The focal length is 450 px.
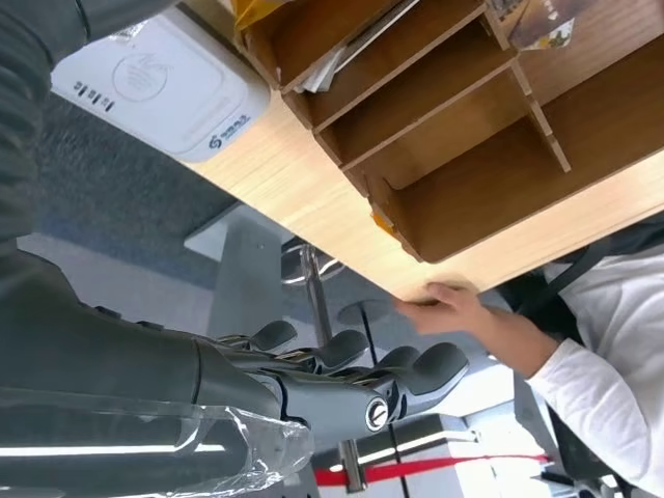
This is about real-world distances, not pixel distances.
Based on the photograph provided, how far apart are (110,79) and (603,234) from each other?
0.593m

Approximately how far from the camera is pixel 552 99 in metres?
0.246

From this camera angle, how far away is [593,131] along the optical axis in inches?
8.92

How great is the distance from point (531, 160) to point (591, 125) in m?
0.032

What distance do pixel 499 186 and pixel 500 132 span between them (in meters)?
0.035

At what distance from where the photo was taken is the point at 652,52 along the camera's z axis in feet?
0.735

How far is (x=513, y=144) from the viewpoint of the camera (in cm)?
25.2

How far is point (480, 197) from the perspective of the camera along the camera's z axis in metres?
0.254

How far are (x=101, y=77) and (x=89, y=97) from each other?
0.015 metres

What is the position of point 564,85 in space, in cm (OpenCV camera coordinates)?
(12.6, -8.8, 24.1)

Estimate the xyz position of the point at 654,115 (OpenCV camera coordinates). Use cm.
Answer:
(15.4, -6.4, 21.3)

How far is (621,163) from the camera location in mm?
214

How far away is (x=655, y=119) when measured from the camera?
212mm

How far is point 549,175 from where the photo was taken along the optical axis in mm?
233

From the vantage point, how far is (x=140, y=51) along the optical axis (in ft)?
0.757

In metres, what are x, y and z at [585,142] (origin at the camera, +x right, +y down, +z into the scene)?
(0.129, -0.054, 0.227)
